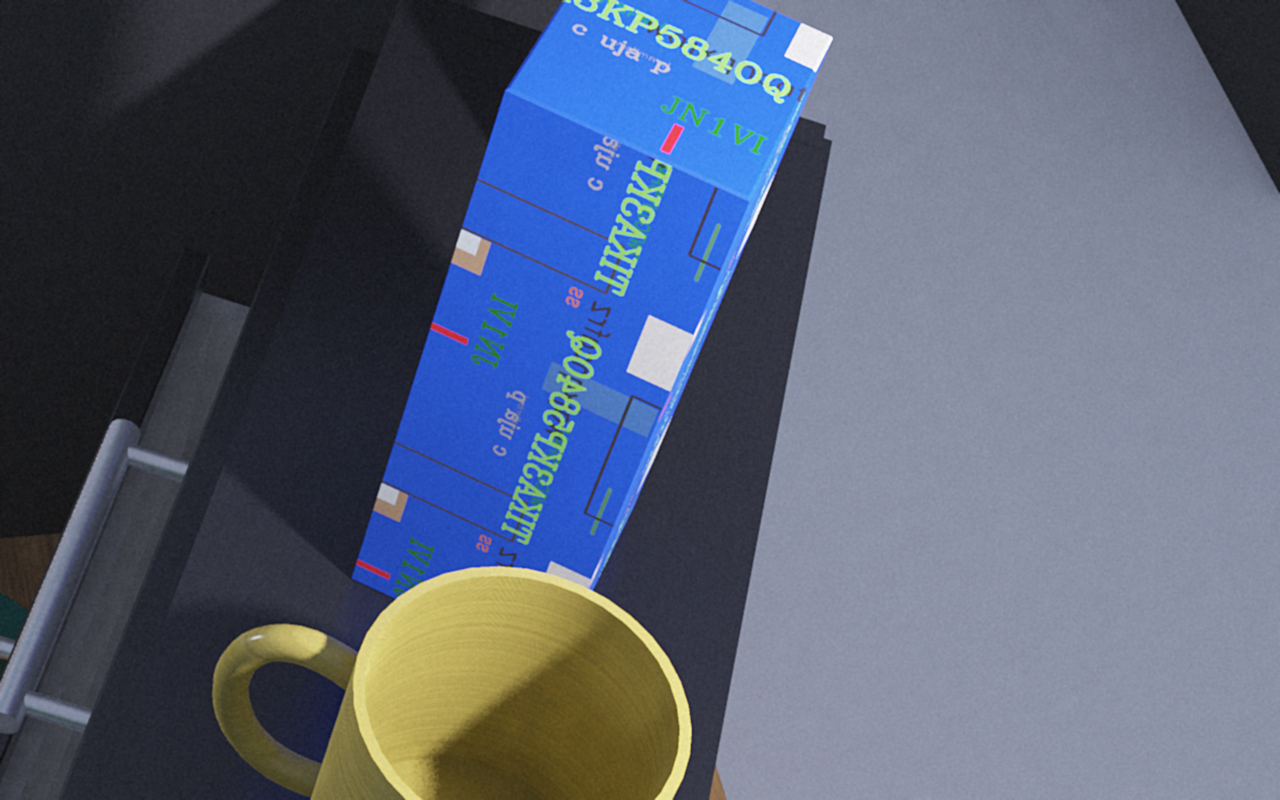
Let me know the depth of the mug at (477, 698). In cm, please. Answer in JSON.
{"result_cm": 79.2}

I'm trying to figure out if the box at (585, 283) or the point at (818, 136) is closer to the camera. Which? Answer in JSON.
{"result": "box at (585, 283)"}

Tell me the distance between the box at (585, 283) and the point at (11, 523). In cm, please. Answer in JSON.
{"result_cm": 66.2}

need distance the point at (570, 404) to the mug at (477, 698)
In cm, please. Answer in JSON.
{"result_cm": 9.1}

Is the point at (570, 404) nearer to the camera than the point at (779, 748), or the other way round? Answer in JSON.
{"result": "point at (570, 404)"}

How far from the camera would you say the point at (11, 523) is (cm)? Answer in JSON.
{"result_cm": 132.7}

I'd like the distance from the camera to the point at (1259, 57). In cm, please. Answer in JSON.
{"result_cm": 300.3}

Under 200 centimeters from the camera, the point at (347, 131)? Answer in JSON.
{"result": true}

